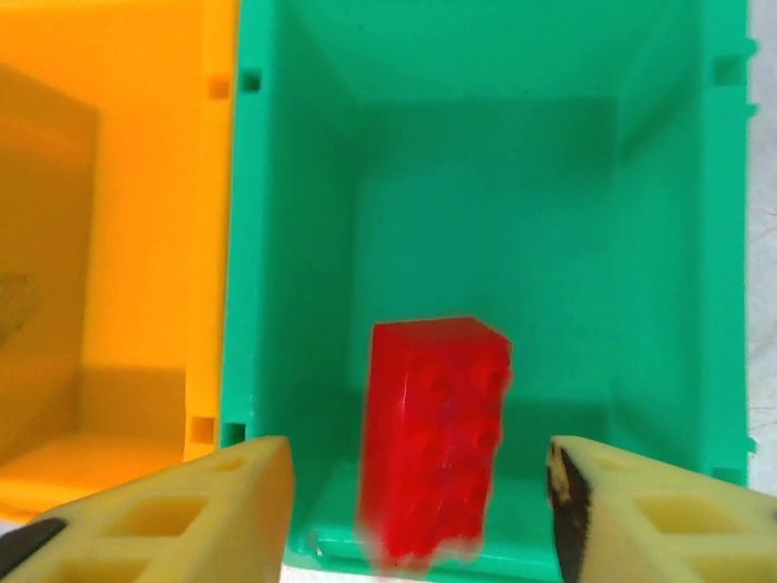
[request] Report fingertip-to-red lego range. In centimetres, please. Roughly is fine. Say it as you would aloud.
[reply] one centimetre
